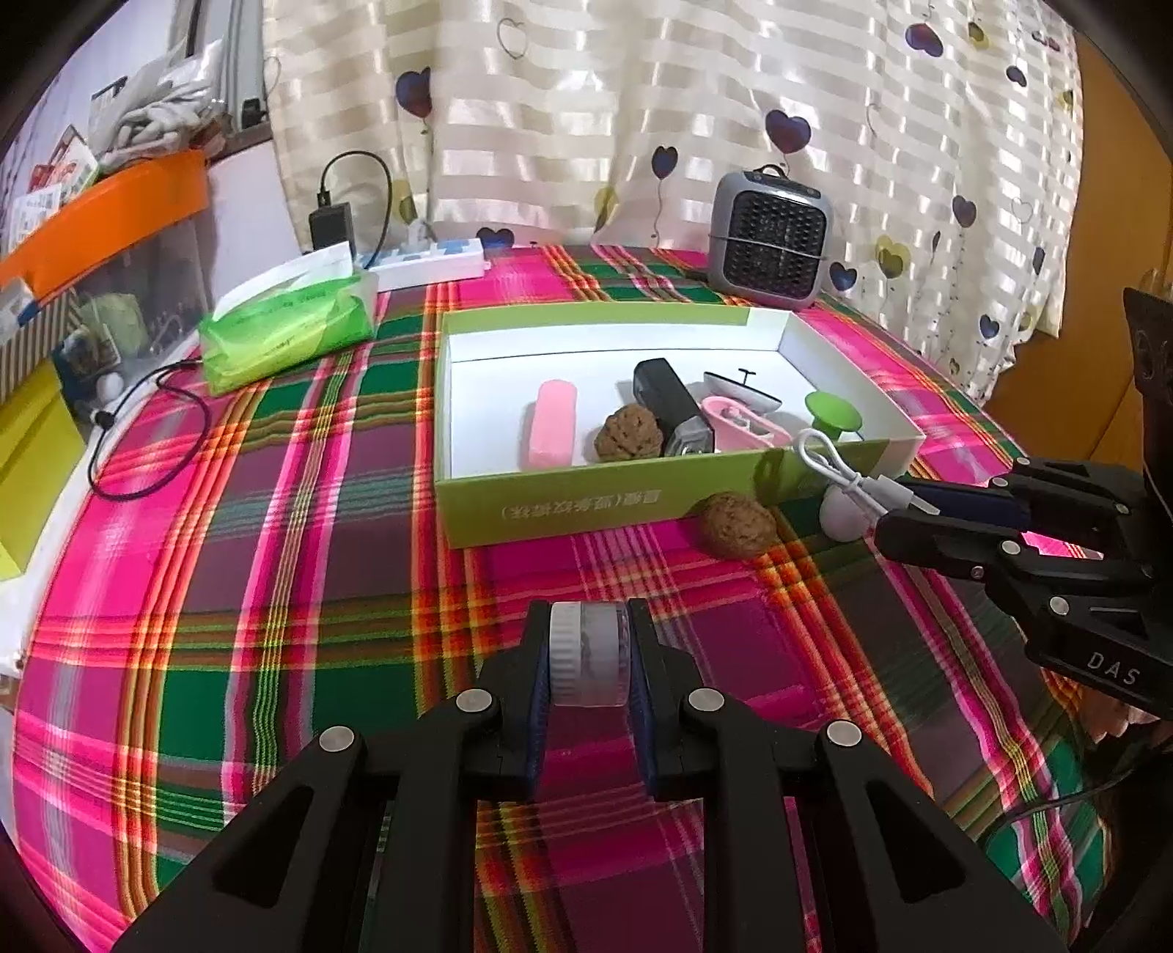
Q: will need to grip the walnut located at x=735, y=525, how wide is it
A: 3.0cm
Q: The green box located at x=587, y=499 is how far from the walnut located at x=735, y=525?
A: 5.5cm
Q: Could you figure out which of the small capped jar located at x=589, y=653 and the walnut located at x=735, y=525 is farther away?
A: the walnut
